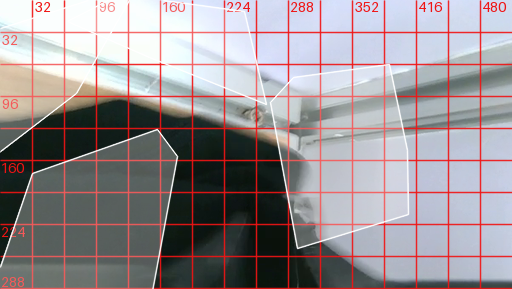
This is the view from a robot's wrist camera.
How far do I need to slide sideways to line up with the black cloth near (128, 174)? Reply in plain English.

0.056 m left, approximately.

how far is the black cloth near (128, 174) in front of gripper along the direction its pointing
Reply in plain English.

Approximately 0.006 m.

